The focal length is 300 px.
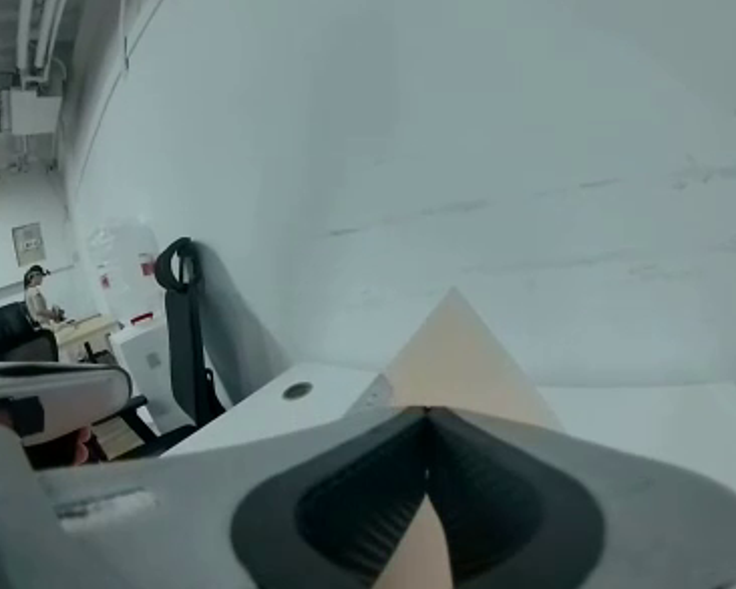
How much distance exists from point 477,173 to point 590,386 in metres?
0.393

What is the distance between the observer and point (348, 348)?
2.340 feet

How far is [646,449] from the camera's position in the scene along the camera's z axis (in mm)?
258

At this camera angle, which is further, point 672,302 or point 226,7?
point 226,7

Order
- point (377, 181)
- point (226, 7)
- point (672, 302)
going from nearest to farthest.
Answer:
point (672, 302) < point (377, 181) < point (226, 7)

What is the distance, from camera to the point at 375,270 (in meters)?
0.593

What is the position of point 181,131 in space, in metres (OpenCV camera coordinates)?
(-0.674, -0.538, 0.915)

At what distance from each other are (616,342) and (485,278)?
0.760 ft

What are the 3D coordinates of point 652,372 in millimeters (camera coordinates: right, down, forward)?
(425, 139, 339)

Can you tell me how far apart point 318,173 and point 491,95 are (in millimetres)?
374

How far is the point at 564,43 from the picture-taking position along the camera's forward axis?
269mm

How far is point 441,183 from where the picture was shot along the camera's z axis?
0.455 metres

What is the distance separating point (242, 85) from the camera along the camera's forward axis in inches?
26.09

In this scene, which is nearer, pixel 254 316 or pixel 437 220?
pixel 437 220

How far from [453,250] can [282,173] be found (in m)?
0.437

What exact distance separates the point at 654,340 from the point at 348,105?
65.8 centimetres

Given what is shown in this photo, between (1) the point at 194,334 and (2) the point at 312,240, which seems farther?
(1) the point at 194,334

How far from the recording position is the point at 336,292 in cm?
67.6

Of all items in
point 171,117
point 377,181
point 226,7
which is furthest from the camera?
point 171,117

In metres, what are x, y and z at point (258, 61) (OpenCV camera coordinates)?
(-0.292, -0.550, 0.606)

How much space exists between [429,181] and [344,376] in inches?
18.03

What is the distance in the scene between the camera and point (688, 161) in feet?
0.753

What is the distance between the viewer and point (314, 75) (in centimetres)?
52.7
